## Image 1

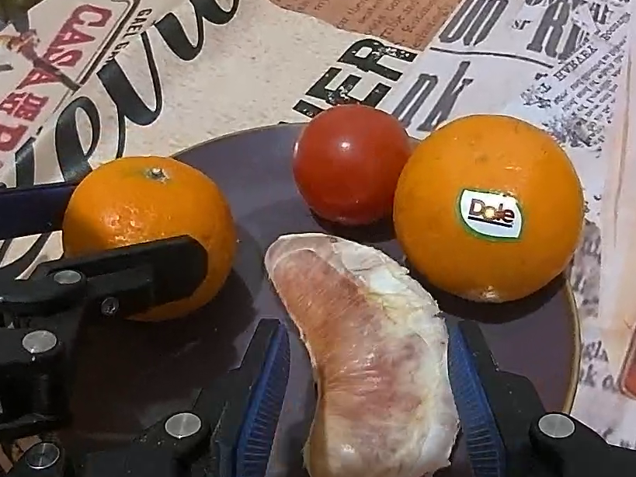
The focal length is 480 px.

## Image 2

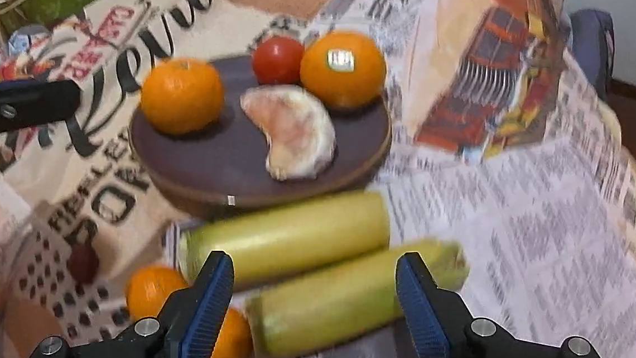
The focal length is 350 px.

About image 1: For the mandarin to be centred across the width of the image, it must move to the left.
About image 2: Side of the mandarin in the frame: left.
